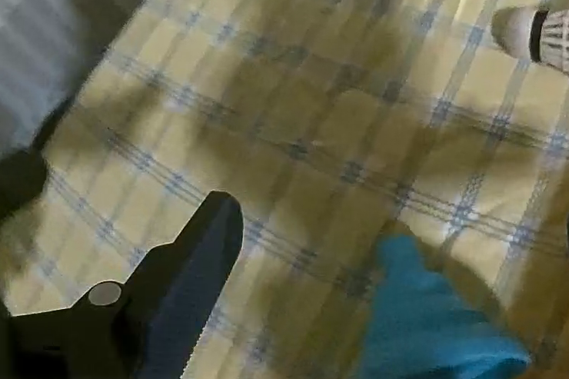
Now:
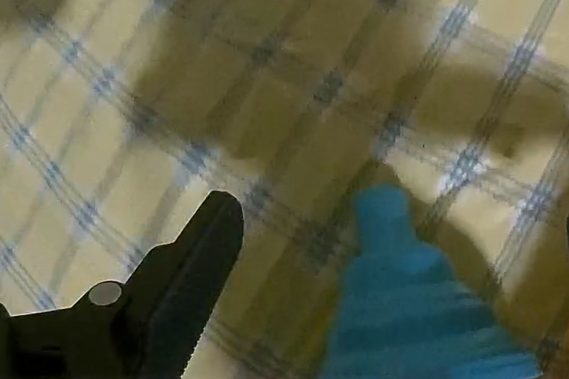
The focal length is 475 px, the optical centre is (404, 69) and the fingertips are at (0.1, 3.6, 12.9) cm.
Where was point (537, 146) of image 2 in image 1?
[517, 192]
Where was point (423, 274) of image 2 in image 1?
[429, 291]
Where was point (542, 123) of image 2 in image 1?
[519, 174]
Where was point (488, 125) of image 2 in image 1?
[476, 181]
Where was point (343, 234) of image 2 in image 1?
[372, 275]
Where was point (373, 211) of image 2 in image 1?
[391, 252]
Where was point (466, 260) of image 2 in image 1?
[469, 285]
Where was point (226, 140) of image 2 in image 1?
[277, 216]
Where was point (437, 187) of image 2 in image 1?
[441, 233]
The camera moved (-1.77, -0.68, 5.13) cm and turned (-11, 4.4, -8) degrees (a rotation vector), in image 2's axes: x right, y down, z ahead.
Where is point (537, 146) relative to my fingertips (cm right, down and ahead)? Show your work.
Same point in image 1: (517, 192)
Lens distortion: small
With the camera's turn undone = (517, 192) rotated by (11, -4.4, 8) degrees = (465, 109)
Shift in x = 465 - 537 = -72 px
Pixels from centre = 465 - 404 = 61 px
Depth = (focal length * move right - pixels from centre * move ahead) / shift = (475 * (-1.77) - 61 * 5.13) / (-72) = (-840.75 - 312.93) / (-72) = -1153.68 / (-72) = 16.0 cm
Right of the camera ~ 4.7 cm
Down from the camera ~ 2.7 cm
Offset = (right, down, depth) - fingertips = (4.7, 2.7, 16.0) - (0.1, 3.6, 12.9) = (4.6, -0.9, 3.1) cm
Between the fingers? no
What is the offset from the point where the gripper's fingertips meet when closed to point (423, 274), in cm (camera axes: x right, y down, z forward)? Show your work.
Same point in image 1: (429, 291)
Lens distortion: too large to triangulate
Depth by eye ~ 11.7 cm
Right of the camera ~ 0.5 cm
Down from the camera ~ 5.4 cm
Offset = (right, down, depth) - fingertips = (0.5, 5.4, 11.7) - (0.1, 3.6, 12.9) = (0.4, 1.8, -1.2) cm
Between the fingers? maybe
